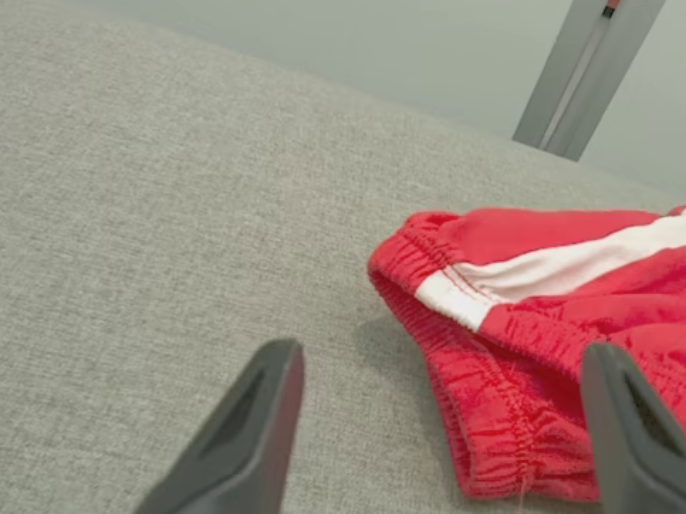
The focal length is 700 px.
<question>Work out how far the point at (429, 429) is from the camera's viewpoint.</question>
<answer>8.1 inches</answer>
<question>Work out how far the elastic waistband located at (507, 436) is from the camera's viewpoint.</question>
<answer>7.0 inches</answer>
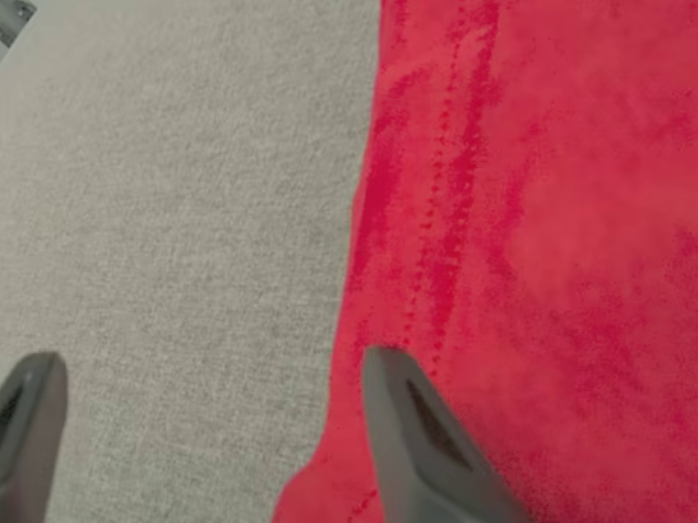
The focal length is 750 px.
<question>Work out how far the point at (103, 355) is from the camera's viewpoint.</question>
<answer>9.2 inches</answer>
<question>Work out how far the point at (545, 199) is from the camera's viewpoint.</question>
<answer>4.8 inches</answer>
